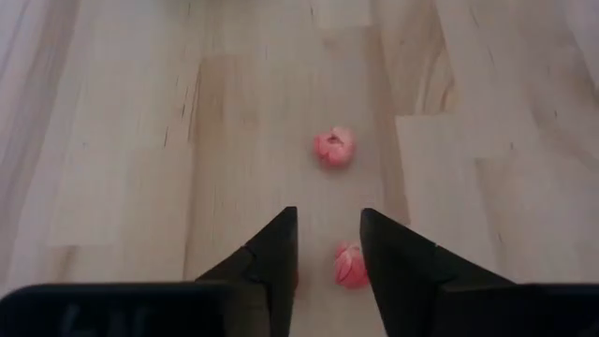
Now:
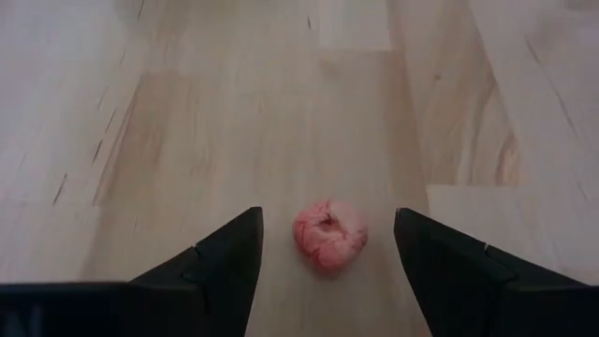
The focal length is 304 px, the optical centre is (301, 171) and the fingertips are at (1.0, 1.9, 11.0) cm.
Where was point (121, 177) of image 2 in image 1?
[201, 127]
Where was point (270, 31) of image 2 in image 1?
[284, 19]
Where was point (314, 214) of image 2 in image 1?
[324, 134]
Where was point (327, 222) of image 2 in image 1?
[331, 138]
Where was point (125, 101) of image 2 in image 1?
[194, 78]
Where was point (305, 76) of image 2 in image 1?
[312, 50]
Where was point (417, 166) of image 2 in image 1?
[389, 105]
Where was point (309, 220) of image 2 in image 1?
[321, 137]
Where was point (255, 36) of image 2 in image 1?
[273, 23]
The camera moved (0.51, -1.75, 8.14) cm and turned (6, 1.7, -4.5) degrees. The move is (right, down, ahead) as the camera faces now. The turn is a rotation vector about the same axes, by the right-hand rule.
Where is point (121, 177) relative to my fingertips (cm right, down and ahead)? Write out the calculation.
Match in image 1: (201, 127)
Lens distortion: small
Corrected for the turn = (201, 127) rotated by (-6, -1.7, 4.5) degrees = (195, 151)
Shift in x = 195 − 121 = 74 px
Pixels from centre = 195 − 301 = -106 px
Depth = (focal length × move right − pixels from centre × move ahead) ÷ shift = (304 × 0.51 − (-106) × 8.14) ÷ 74 = (155.04 − (-862.84)) ÷ 74 = 1017.88 ÷ 74 = 13.8 cm
Right of the camera = (x − centre x) × depth ÷ focal length = (121 − 301) × 13.8 ÷ 304 = -8.2 cm
Down from the camera = (y − centre y) × depth ÷ focal length = (177 − 171) × 13.8 ÷ 304 = 0.3 cm
From the fingertips = (right, down, depth) − fingertips = (-8.2, 0.3, 13.8) − (1.0, 1.9, 11.0) = (-9.2, -1.6, 2.8) cm
Is that point where the fingertips would close? no
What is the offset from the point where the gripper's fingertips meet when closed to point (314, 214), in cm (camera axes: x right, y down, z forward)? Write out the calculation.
Match in image 1: (324, 134)
Lens distortion: small
Corrected for the turn = (324, 134) rotated by (-6, -1.7, 4.5) degrees = (316, 168)
Shift in y = 168 − 214 = -46 px
Pixels from centre = 168 − 171 = -3 px
Depth = (focal length × move down − pixels from centre × move ahead) ÷ shift = (304 × (-1.75) − (-3) × 8.14) ÷ (-46) = (-532 − (-24.42)) ÷ (-46) = -507.58 ÷ (-46) = 11.0 cm
Right of the camera = (x − centre x) × depth ÷ focal length = (314 − 301) × 11.0 ÷ 304 = 0.5 cm
Down from the camera = (y − centre y) × depth ÷ focal length = (214 − 171) × 11.0 ÷ 304 = 1.6 cm
From the fingertips = (right, down, depth) − fingertips = (0.5, 1.6, 11.0) − (1.0, 1.9, 11.0) = (-0.5, -0.3, 0.0) cm
Is that point where the fingertips would close? yes
